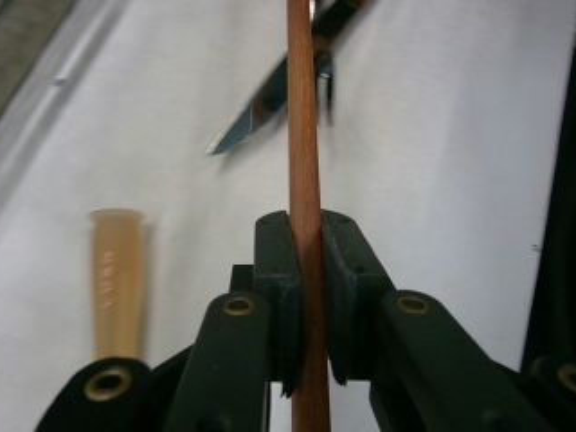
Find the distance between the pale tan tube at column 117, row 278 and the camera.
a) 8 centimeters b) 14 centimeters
b
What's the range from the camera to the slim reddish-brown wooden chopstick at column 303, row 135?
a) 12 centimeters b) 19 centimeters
a
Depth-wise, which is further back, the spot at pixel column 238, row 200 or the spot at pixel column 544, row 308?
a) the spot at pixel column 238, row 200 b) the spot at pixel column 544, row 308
b
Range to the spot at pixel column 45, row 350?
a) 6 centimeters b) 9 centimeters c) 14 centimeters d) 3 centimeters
c
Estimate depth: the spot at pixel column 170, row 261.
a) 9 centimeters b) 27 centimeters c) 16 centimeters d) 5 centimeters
c
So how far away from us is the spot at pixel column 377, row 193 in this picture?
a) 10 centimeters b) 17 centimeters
b
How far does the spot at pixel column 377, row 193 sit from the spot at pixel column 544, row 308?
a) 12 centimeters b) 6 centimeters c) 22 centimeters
a
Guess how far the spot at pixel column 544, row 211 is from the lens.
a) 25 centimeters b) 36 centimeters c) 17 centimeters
c
